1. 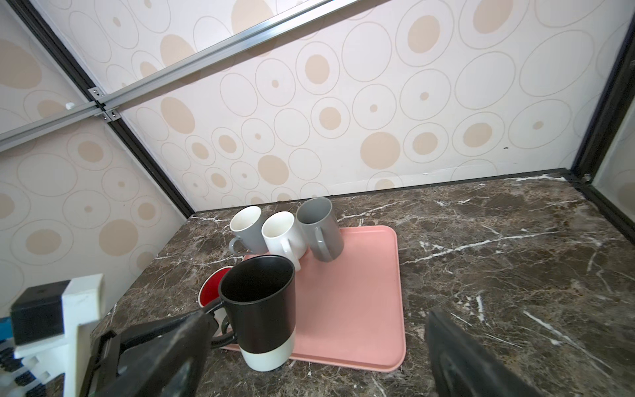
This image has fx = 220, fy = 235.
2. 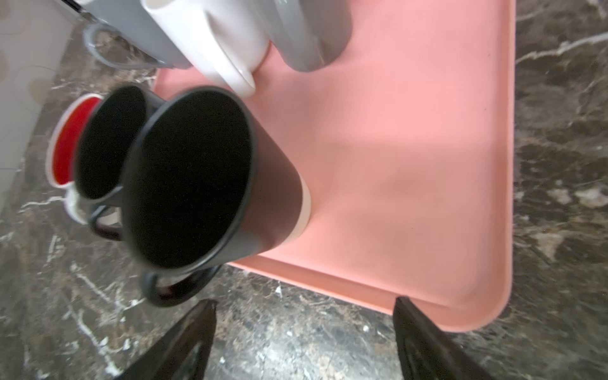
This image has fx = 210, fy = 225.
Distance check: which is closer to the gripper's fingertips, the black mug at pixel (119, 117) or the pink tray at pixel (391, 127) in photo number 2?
the pink tray
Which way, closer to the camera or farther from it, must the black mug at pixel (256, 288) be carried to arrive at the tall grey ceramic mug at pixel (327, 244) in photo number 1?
farther
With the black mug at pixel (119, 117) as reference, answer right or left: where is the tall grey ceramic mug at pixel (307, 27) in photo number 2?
right
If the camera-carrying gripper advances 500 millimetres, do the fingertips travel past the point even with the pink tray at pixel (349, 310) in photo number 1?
yes
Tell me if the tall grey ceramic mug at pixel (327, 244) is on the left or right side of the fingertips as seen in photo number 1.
right
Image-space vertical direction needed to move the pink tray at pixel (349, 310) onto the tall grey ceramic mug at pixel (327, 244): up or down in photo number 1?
up
